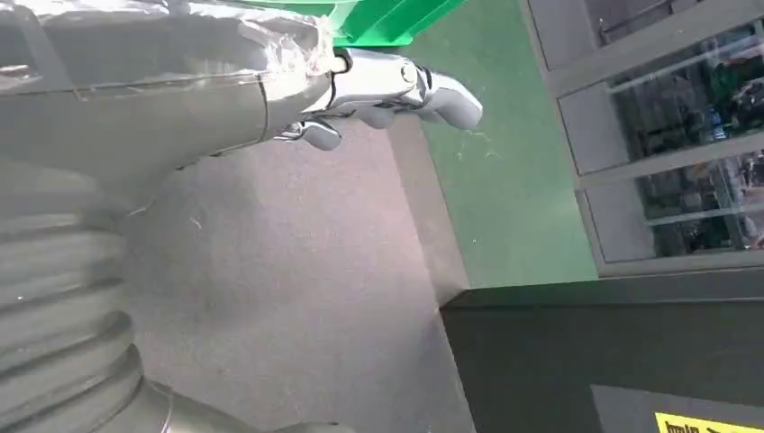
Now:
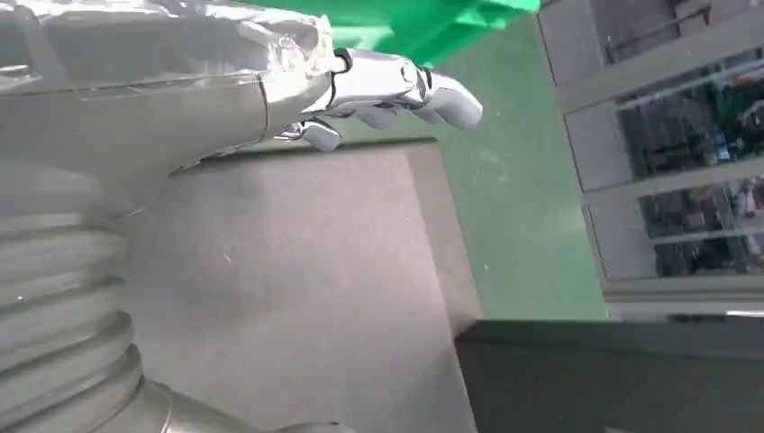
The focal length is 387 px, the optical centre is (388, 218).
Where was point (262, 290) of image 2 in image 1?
[237, 256]
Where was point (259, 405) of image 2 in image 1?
[237, 370]
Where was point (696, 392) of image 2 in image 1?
[674, 342]
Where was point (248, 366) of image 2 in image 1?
[225, 331]
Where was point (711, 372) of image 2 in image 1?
[687, 320]
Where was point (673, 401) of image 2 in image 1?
[652, 353]
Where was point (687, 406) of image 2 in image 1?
[666, 357]
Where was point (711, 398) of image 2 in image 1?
[688, 346]
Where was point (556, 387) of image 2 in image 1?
[540, 349]
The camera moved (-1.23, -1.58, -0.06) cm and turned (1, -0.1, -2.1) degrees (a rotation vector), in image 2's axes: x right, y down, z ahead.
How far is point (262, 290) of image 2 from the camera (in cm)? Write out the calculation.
Same point in image 1: (237, 256)
Lens distortion: small
With the camera's turn undone = (237, 256) rotated by (-1, 0.1, 2.1) degrees = (236, 257)
Disparity in y = 257 − 290 = -33 px
Pixels from centre = 257 − 218 = 39 px
Depth = (focal length × move down − pixels from centre × move ahead) / disparity = (387 × (-1.58) − 39 × (-0.06)) / (-33) = (-611.46 − (-2.34)) / (-33) = -609.12 / (-33) = 18.5 cm
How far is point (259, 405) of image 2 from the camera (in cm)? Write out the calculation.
Same point in image 1: (237, 370)
Lens distortion: small
With the camera's turn undone = (237, 370) rotated by (-1, 0.1, 2.1) degrees = (231, 372)
Disparity in y = 372 − 405 = -33 px
Pixels from centre = 372 − 218 = 154 px
Depth = (focal length × move down − pixels from centre × move ahead) / disparity = (387 × (-1.58) − 154 × (-0.06)) / (-33) = (-611.46 − (-9.24)) / (-33) = -602.22 / (-33) = 18.2 cm
